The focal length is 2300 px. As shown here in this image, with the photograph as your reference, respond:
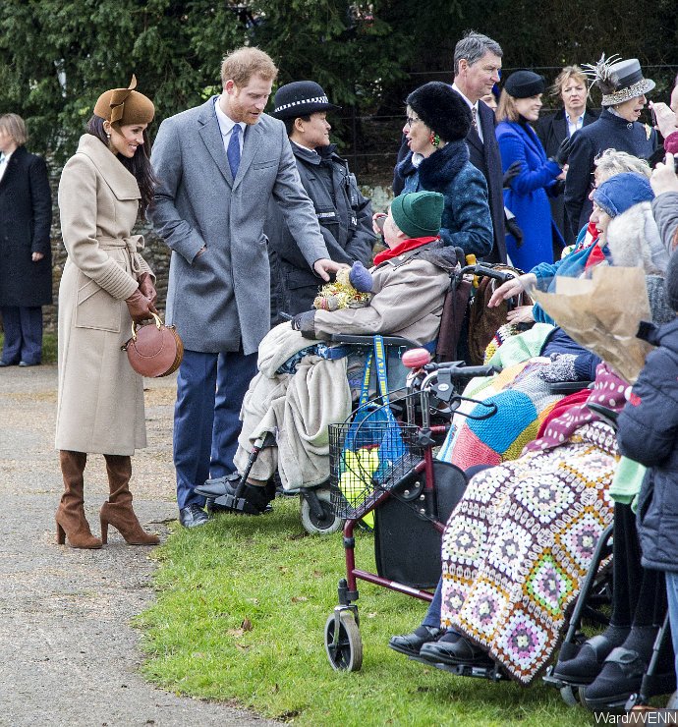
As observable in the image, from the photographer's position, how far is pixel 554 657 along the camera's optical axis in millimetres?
8068

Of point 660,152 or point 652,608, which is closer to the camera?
point 652,608

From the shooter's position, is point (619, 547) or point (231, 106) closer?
point (619, 547)

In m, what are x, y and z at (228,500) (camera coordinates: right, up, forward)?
(-0.56, -0.69, 11.63)

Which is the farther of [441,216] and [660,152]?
[660,152]

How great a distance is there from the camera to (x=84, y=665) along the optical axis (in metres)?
8.61

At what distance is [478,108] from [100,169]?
3831 mm

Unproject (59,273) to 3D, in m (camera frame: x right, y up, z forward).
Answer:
(-3.54, 1.14, 29.17)

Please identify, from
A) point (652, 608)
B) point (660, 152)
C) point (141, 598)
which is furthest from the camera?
point (660, 152)

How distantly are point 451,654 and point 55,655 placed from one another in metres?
2.14

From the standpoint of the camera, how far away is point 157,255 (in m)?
28.4

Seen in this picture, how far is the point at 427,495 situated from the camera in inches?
322

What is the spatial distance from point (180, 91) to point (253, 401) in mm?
12503

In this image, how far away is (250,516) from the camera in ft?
40.9

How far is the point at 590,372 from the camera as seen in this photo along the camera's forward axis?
8.72 m

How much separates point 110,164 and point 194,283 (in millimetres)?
1255

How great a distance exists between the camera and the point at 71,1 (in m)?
23.8

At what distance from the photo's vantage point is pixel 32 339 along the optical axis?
2460 centimetres

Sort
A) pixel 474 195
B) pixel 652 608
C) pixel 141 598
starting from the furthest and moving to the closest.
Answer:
pixel 474 195, pixel 141 598, pixel 652 608

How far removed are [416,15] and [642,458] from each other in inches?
785

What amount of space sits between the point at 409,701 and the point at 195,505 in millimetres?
4878

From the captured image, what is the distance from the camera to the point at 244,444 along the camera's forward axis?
11686 mm

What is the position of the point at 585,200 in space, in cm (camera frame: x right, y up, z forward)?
(164, 108, 1535)
